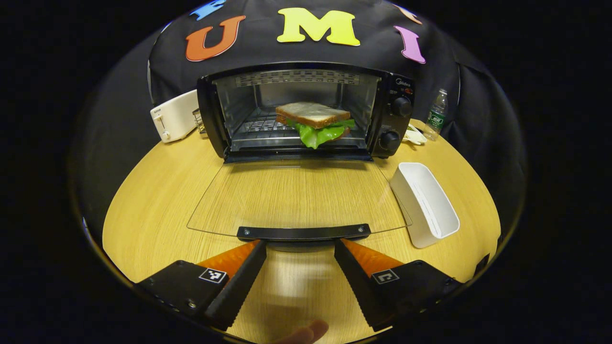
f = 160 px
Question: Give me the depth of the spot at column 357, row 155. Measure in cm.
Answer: ~24.9 cm

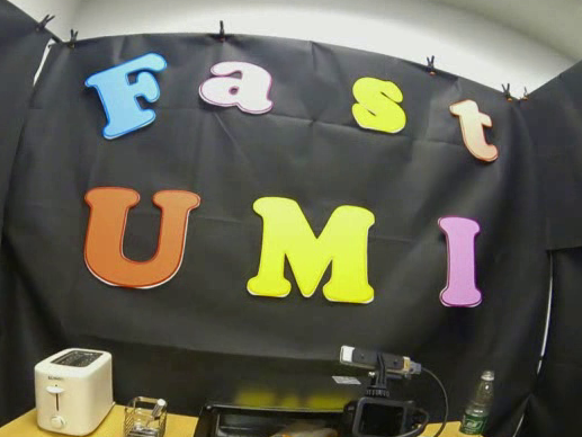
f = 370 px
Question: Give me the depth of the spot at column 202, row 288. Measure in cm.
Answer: ~80.1 cm

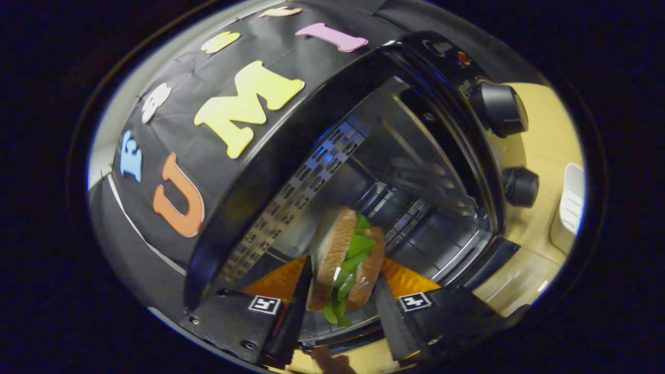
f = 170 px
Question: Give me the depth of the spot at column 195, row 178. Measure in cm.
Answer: ~43.7 cm

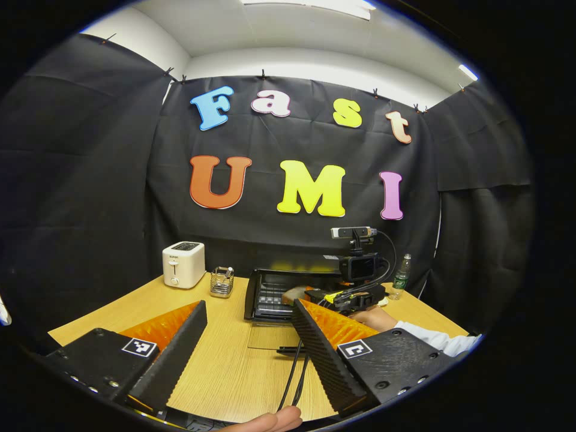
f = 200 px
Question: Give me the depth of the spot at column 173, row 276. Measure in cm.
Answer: ~52.5 cm

